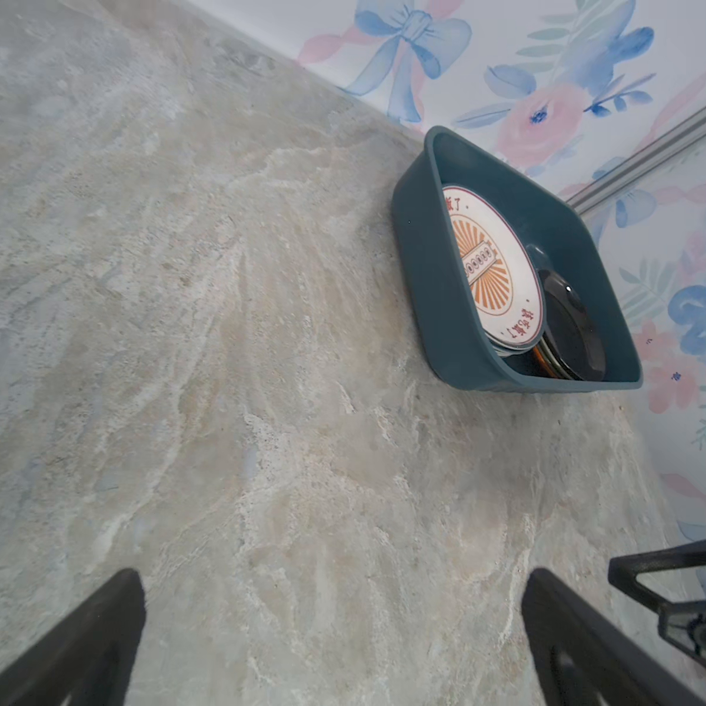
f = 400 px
Query: Relative to my fingertips, how far to the side is the dark teal plastic bin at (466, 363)?
Result: Right: 0.106 m.
Query: would 0.4 m of forward travel leave the gripper short of the dark teal plastic bin
(yes/no)
Result: No.
